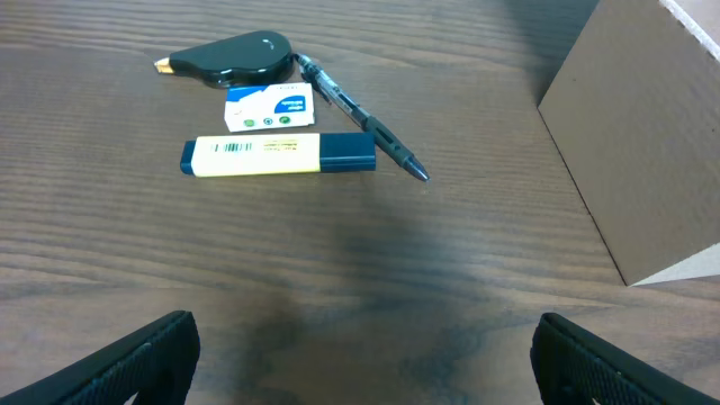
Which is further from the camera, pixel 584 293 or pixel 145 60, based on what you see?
pixel 145 60

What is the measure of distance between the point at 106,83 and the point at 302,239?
0.194 m

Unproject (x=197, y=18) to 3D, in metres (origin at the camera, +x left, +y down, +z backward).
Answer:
(0.139, -0.155, -0.303)

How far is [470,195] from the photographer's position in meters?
0.222

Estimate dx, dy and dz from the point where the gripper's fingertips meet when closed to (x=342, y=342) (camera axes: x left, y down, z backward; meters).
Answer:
(0.009, 0.034, -0.082)

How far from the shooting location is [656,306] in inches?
7.48

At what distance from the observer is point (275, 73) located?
0.257 m

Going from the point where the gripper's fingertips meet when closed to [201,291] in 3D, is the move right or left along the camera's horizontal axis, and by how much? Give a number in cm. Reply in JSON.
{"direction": "left", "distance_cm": 8.2}

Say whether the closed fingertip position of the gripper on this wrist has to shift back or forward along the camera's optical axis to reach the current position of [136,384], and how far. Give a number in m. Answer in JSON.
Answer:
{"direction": "back", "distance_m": 0.024}

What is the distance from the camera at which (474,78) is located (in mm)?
276

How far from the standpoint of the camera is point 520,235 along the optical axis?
0.209 meters

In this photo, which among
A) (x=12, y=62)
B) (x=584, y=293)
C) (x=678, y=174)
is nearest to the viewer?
(x=678, y=174)

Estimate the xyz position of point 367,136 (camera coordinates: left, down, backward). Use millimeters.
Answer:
(-3, -40, -220)

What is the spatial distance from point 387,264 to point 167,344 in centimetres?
13.0

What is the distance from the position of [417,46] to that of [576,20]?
149 mm

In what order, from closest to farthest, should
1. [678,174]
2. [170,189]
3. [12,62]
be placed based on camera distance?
[678,174] < [170,189] < [12,62]

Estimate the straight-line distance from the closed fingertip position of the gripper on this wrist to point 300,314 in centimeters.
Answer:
9.6

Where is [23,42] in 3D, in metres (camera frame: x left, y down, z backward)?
(0.265, -0.125, -0.282)

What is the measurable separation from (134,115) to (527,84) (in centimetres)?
28.2

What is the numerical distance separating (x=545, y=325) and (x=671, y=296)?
159 millimetres

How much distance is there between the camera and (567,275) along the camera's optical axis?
198 mm

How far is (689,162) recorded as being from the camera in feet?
0.485

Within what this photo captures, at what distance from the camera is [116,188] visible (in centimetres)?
21.7

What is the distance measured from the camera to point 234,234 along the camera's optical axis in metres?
0.204

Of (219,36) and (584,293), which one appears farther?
(219,36)

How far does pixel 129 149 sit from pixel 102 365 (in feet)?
0.680

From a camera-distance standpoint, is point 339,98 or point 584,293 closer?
point 584,293
